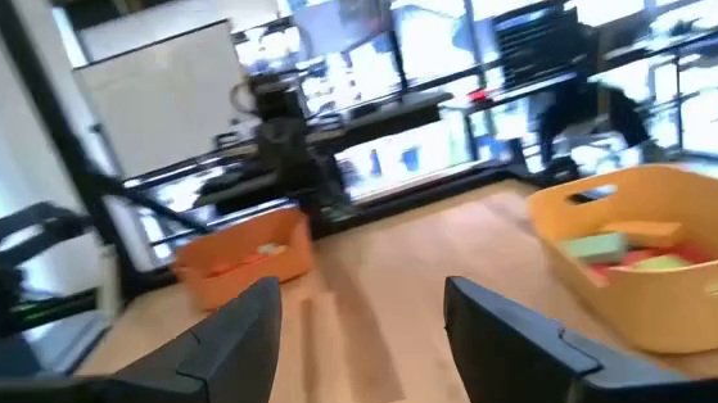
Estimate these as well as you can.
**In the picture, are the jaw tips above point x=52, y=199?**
no

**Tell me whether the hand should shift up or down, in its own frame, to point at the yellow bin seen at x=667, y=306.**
down

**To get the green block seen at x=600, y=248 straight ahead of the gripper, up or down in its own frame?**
down

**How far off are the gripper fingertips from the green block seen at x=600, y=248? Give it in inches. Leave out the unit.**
15.3

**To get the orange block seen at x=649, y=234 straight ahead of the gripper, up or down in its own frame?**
down

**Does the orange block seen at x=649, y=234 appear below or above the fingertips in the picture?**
above

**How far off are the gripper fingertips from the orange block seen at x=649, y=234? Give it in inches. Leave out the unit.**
16.3

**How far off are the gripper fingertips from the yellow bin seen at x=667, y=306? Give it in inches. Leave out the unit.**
11.0

